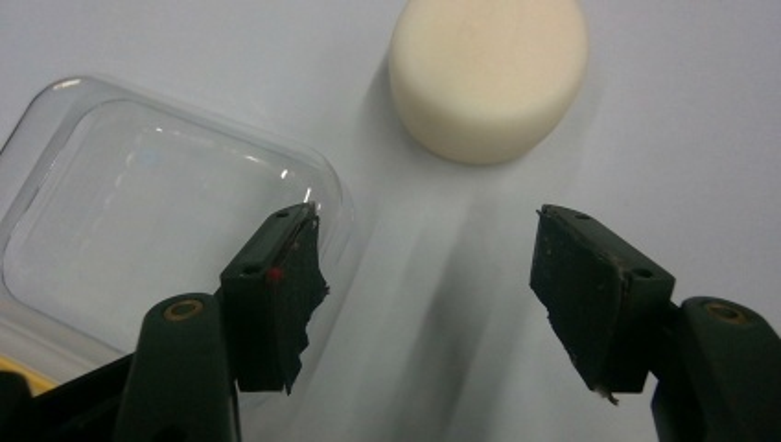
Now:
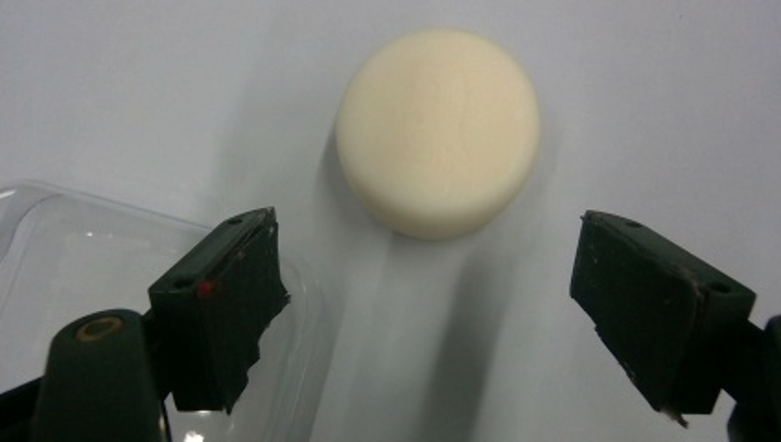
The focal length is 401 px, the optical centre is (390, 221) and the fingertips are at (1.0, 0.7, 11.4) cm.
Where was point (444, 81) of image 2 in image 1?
[501, 3]
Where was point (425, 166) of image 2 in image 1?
[474, 73]
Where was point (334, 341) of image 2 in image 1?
[360, 263]
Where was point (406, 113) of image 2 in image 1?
[461, 26]
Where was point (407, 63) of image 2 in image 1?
out of view
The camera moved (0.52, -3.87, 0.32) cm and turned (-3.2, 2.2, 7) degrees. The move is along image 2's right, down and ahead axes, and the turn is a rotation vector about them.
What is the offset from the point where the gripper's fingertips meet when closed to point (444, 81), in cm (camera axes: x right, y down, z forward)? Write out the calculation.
In image 1: (501, 3)
Lens distortion: small
Without the rotation = (501, 3) rotated by (3.2, -2.2, -7) degrees = (459, -36)
Parallax in y = -36 − 81 = -117 px
Pixels from centre = -36 − 221 = -257 px
Depth = (focal length × move down − pixels from centre × move ahead) ÷ parallax = (401 × (-3.87) − (-257) × 0.32) ÷ (-117) = (-1551.87 − (-82.24)) ÷ (-117) = -1469.63 ÷ (-117) = 12.6 cm
Right of the camera = (x − centre x) × depth ÷ focal length = (444 − 390) × 12.6 ÷ 401 = 1.7 cm
Down from the camera = (y − centre y) × depth ÷ focal length = (81 − 221) × 12.6 ÷ 401 = -4.4 cm
Offset = (right, down, depth) − fingertips = (1.7, -4.4, 12.6) − (1.0, 0.7, 11.4) = (0.7, -5.1, 1.2) cm
Is that point where the fingertips would close? no
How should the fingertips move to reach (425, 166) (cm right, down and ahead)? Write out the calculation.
In image 1: (474, 73)
Lens distortion: small
Without the rotation = (474, 73) rotated by (3.2, -2.2, -7) degrees = (440, 40)
Parallax in y = 40 − 166 = -126 px
Pixels from centre = 40 − 221 = -181 px
Depth = (focal length × move down − pixels from centre × move ahead) ÷ parallax = (401 × (-3.87) − (-181) × 0.32) ÷ (-126) = (-1551.87 − (-57.92)) ÷ (-126) = -1493.95 ÷ (-126) = 11.9 cm
Right of the camera = (x − centre x) × depth ÷ focal length = (425 − 390) × 11.9 ÷ 401 = 1.0 cm
Down from the camera = (y − centre y) × depth ÷ focal length = (166 − 221) × 11.9 ÷ 401 = -1.6 cm
Offset = (right, down, depth) − fingertips = (1.0, -1.6, 11.9) − (1.0, 0.7, 11.4) = (0.0, -2.3, 0.5) cm
Is that point where the fingertips would close? no
